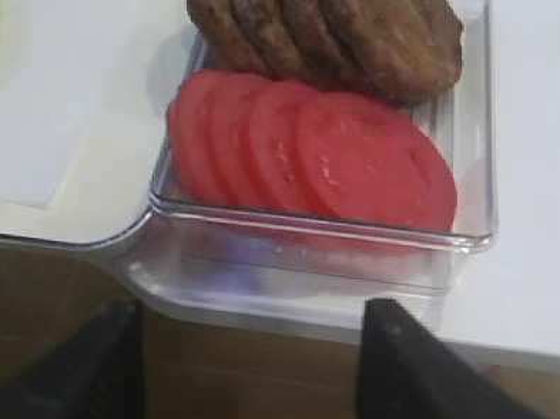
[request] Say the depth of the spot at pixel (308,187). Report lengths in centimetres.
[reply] Approximately 27.7 centimetres.
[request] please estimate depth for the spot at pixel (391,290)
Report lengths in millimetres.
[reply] Approximately 299 millimetres.
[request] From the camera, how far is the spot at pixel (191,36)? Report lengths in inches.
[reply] Approximately 15.1 inches.
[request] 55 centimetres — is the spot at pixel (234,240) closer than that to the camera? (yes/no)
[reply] Yes.
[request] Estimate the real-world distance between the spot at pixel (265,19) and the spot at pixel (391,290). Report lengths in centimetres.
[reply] Approximately 13.1 centimetres.
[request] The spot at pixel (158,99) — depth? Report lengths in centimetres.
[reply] Approximately 35.8 centimetres.
